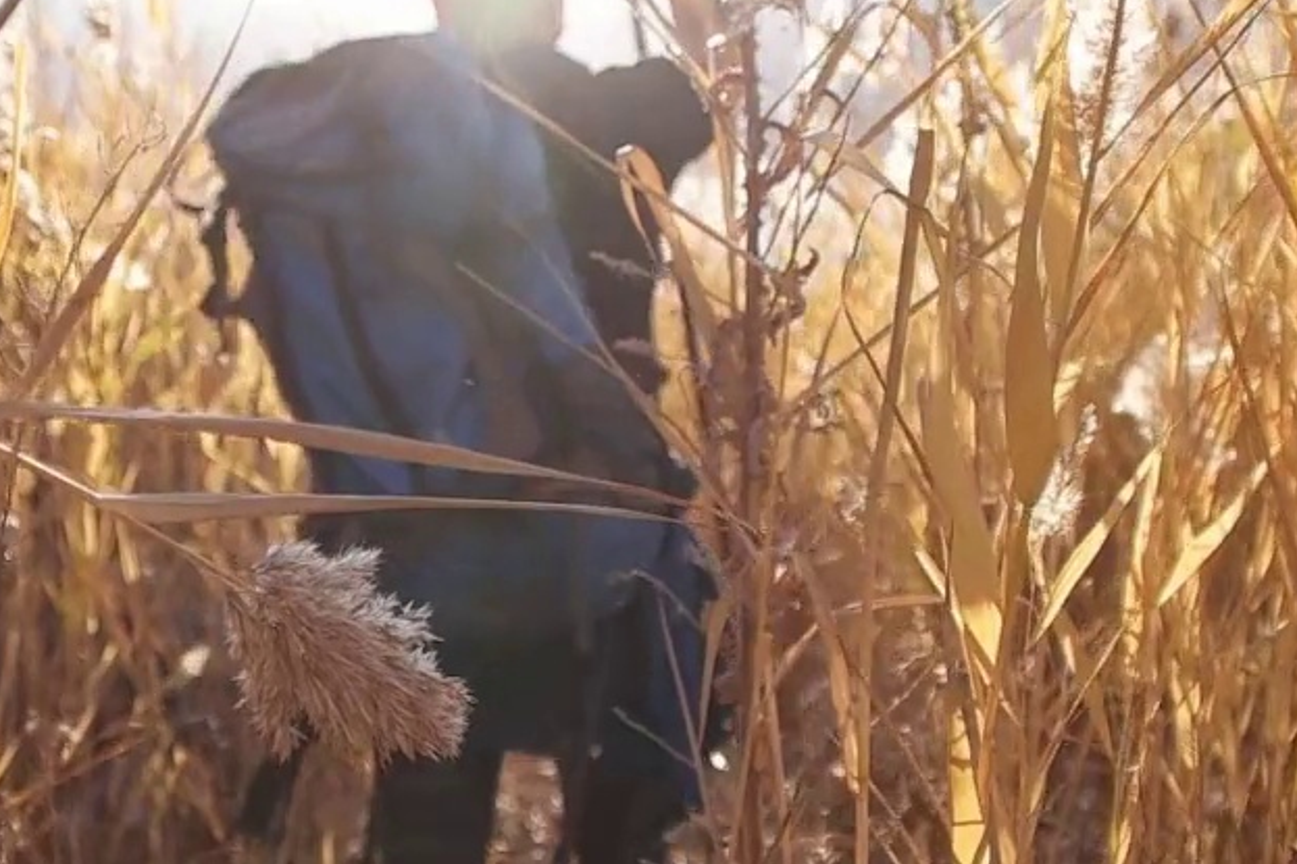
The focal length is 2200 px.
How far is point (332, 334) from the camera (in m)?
2.229
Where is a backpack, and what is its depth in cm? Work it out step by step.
Pixel: (436, 327)
Edge pixels: (307, 61), (579, 638)
Apparent size = √((579 − 307)² + (638 − 61)²) = 638 px
True size ≈ 63.7 cm
Depth = focal length × true size / apparent size = 2200 × 63.7 / 638 = 219.7 cm
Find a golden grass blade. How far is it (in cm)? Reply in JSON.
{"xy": [182, 423], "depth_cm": 103.0}
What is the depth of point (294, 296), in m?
2.241
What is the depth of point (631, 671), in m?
2.427
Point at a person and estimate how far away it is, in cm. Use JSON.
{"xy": [548, 675], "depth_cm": 229.2}
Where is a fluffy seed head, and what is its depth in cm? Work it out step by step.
Pixel: (340, 661)
Edge pixels: (248, 583), (452, 754)
Apparent size = √((452 − 248)² + (754 − 583)²) = 266 px
True size ≈ 13.9 cm
Depth = focal length × true size / apparent size = 2200 × 13.9 / 266 = 115.0 cm
